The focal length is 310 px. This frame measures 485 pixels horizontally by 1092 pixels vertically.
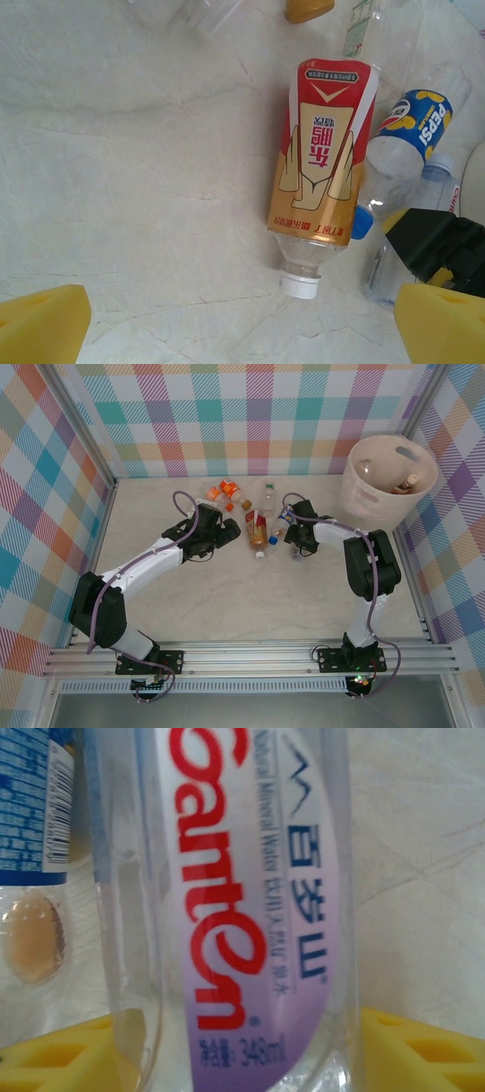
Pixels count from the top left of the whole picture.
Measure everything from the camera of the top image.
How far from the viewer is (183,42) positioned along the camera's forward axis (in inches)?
9.16

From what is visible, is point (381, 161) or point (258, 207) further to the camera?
point (381, 161)

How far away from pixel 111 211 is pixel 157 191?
0.109 feet

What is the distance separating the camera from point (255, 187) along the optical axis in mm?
261

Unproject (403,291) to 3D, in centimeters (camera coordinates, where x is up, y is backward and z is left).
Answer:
(-3.2, -9.0, -4.7)

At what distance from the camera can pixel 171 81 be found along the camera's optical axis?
0.745 ft

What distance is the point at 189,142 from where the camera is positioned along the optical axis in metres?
0.233

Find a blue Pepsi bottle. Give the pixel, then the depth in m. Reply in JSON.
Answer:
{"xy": [419, 126], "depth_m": 0.290}

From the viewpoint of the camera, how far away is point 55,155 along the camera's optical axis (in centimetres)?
18.8

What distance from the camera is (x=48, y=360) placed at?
74 millimetres

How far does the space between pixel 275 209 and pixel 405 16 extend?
0.235m

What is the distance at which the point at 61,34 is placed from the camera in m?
0.192

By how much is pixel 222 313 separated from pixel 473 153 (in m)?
0.439

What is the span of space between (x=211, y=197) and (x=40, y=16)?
0.531 feet

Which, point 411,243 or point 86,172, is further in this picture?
point 411,243

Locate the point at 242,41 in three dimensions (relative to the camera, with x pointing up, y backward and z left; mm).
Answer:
(119, -259, 1)

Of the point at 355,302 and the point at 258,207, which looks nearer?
the point at 258,207

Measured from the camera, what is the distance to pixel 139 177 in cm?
21.3

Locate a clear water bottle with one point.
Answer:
(442,191)
